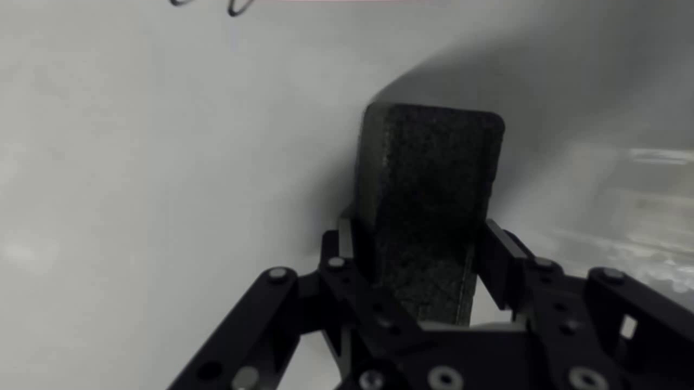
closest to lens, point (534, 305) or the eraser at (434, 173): Point (534, 305).
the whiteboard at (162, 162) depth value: 138 millimeters.
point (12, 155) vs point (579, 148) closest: Point (12, 155).
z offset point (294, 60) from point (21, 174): 39 millimeters.
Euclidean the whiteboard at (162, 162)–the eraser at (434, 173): 97 millimeters.
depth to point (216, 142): 147 millimeters.
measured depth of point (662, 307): 107 millimeters.
